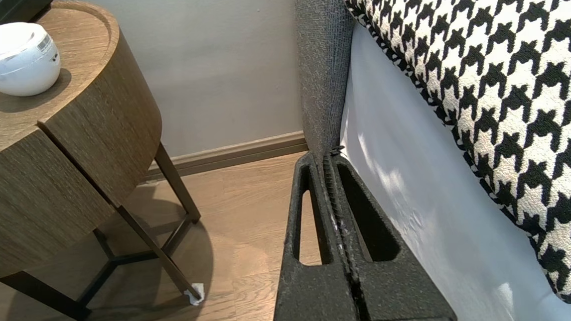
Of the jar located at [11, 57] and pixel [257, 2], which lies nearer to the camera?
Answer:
the jar located at [11, 57]
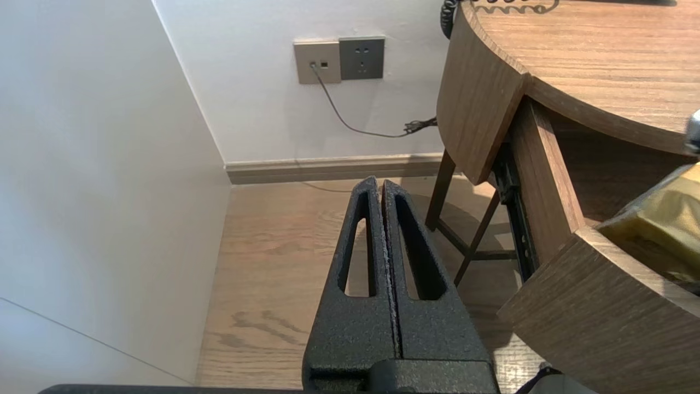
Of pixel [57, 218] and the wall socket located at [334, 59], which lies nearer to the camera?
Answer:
pixel [57, 218]
